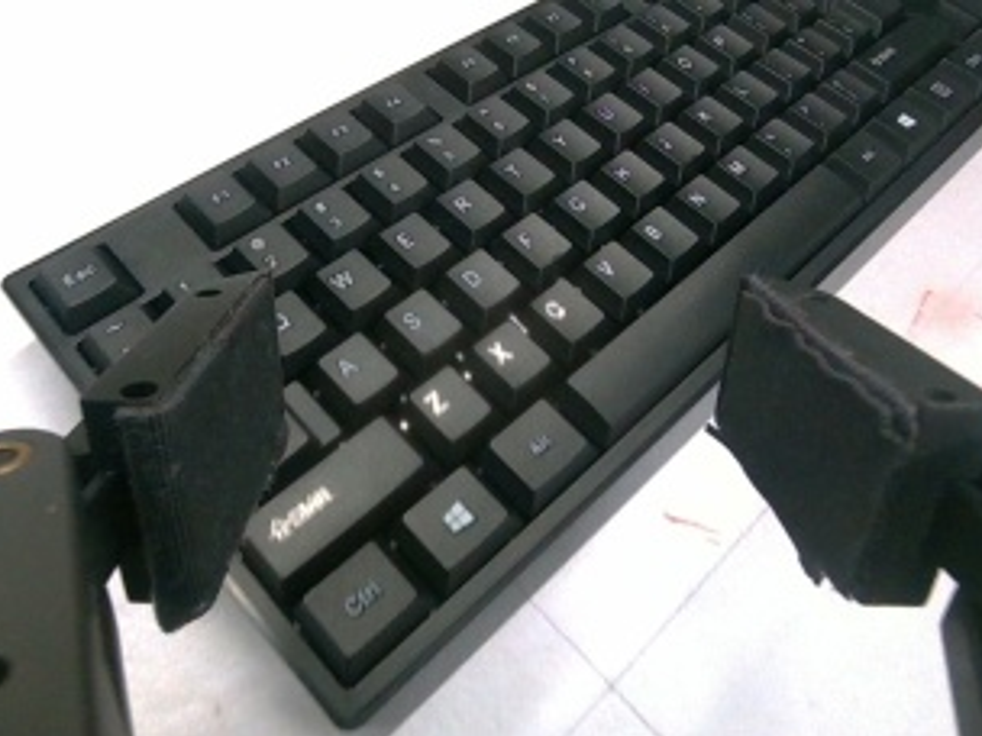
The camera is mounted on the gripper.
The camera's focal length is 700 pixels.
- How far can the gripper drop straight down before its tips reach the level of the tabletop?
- 5.9 centimeters
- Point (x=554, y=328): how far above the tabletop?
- 1.9 centimeters
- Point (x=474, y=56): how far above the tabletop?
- 2.2 centimeters
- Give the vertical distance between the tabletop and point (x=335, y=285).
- 2.0 centimeters
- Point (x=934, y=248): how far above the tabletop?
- 0.0 centimeters
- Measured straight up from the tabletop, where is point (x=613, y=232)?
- 1.7 centimeters
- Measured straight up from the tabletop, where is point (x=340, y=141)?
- 2.1 centimeters
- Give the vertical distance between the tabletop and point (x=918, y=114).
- 2.0 centimeters
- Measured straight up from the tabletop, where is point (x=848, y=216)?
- 1.7 centimeters
